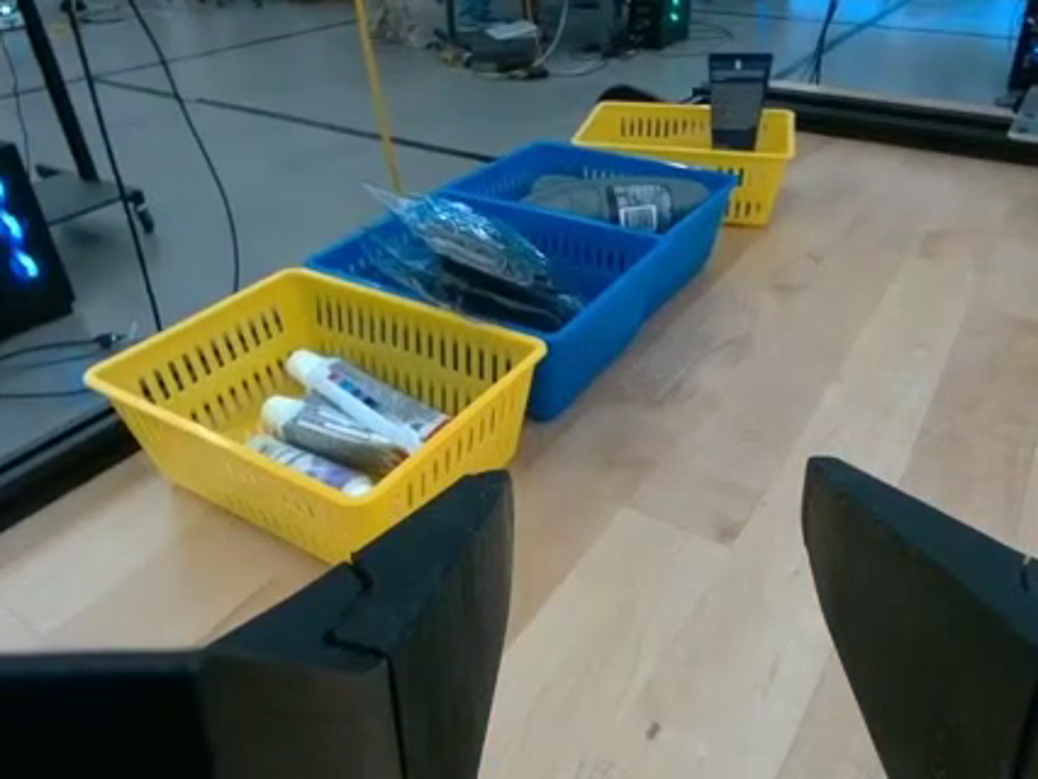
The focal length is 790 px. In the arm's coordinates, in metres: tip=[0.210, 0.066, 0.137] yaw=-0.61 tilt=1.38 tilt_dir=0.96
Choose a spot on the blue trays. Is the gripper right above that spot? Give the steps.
Blue trays: pixel (612, 329)
Where the gripper would land: below the image
Error right in the image ≈ 0.006 m
Error up in the image ≈ 0.260 m
Image right, in the arm's axes = (cos(yaw), sin(yaw)) = (cos(-0.61), sin(-0.61)) = (0.820, -0.573)
Image up, in the arm's axes = (-sin(yaw), cos(yaw)) = (0.573, 0.820)
Move = error right × image right + error up × image up = 0.006 × (0.820, -0.573) + 0.260 × (0.573, 0.820) = (0.154, 0.210) m
Target = tip + move = (0.210, 0.066) + (0.154, 0.210) = (0.364, 0.276) m
Distance to move = √(0.154² + 0.210²) = 0.260 m
Lined up (within 0.02 m)? 0.260 ≥ 0.02, so no
